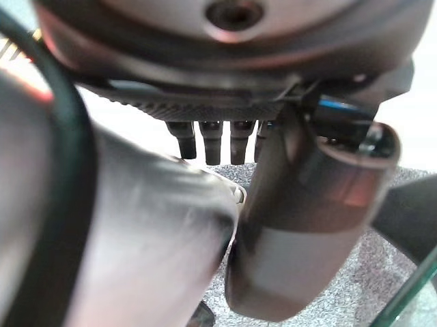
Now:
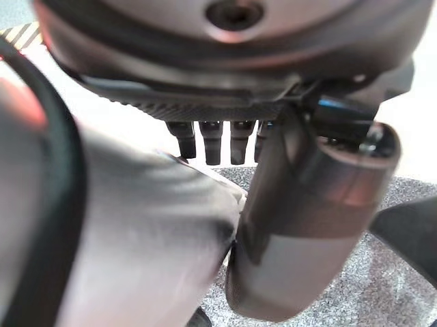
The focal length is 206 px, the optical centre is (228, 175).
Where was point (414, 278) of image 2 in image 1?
[401, 259]
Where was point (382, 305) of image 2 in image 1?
[373, 286]
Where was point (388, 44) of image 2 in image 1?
on the gripper
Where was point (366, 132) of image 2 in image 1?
on the gripper
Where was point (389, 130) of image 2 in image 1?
on the gripper
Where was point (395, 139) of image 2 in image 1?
on the gripper
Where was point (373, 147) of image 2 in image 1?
on the gripper
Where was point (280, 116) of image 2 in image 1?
on the gripper
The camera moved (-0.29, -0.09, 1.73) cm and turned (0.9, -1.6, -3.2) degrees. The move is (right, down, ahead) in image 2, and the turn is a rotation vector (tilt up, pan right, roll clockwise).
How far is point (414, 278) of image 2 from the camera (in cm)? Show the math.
Match in image 1: (401, 259)
Lens distortion: small
Corrected for the turn = (401, 259) rotated by (-0.9, 1.6, 3.2) degrees = (407, 275)
Parallax in x = 407 - 414 = -7 px, too small to triangulate
Depth ~ 46.9 cm
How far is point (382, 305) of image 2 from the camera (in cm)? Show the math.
Match in image 1: (373, 286)
Lens distortion: small
Corrected for the turn = (373, 286) rotated by (-0.9, 1.6, 3.2) degrees = (376, 301)
Parallax in x = 376 - 382 = -6 px, too small to triangulate
Depth ~ 47.2 cm
